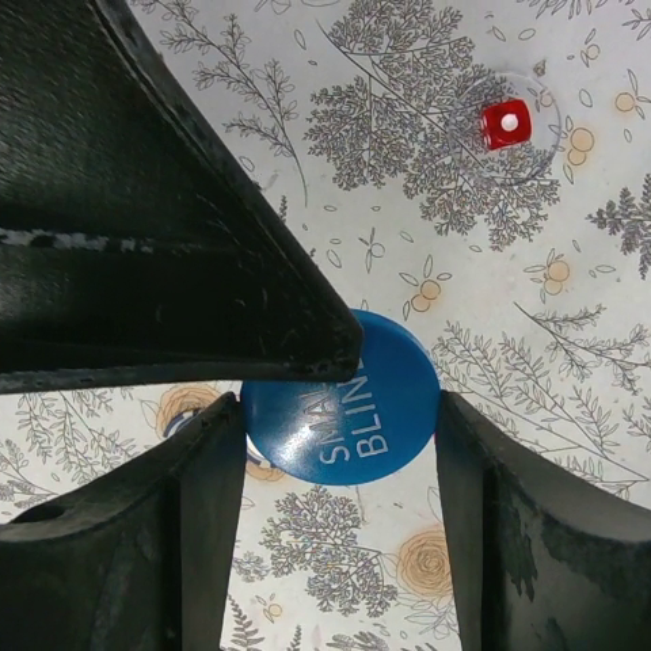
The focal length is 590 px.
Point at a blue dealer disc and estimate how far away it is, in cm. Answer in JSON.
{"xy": [339, 433], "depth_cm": 14.4}
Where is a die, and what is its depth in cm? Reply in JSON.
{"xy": [507, 128], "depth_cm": 24.4}
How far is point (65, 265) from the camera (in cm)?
9.5
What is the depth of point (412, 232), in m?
0.28
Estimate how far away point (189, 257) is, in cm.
10.2
